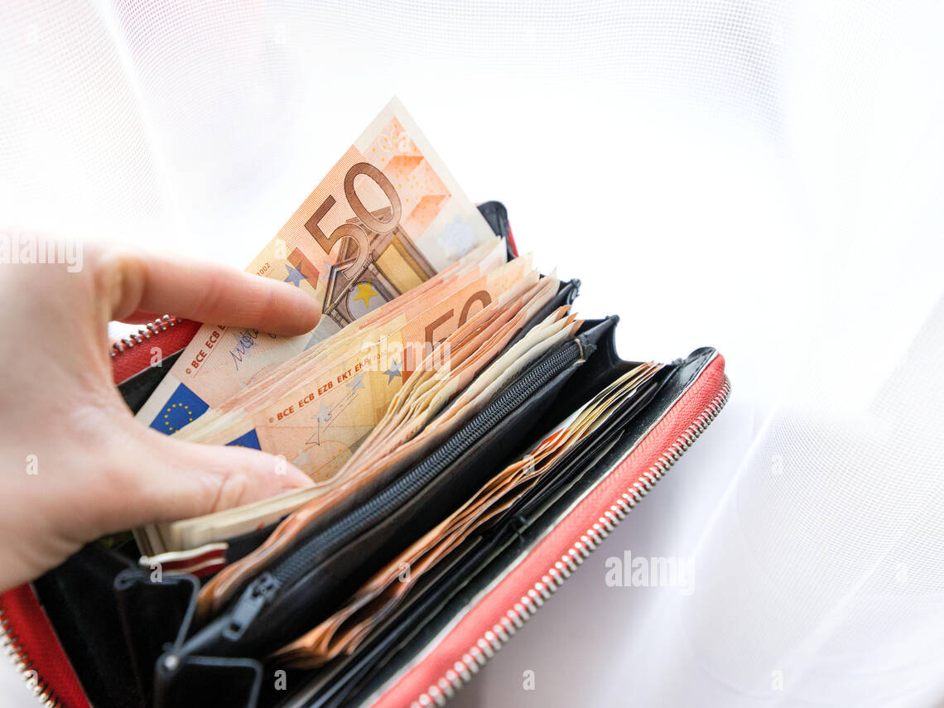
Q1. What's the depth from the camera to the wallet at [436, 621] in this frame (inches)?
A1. 9.1 in

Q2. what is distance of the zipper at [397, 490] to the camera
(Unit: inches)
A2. 9.1 in

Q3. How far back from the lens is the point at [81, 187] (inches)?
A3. 13.3 in

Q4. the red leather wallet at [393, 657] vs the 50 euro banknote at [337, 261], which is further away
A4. The 50 euro banknote

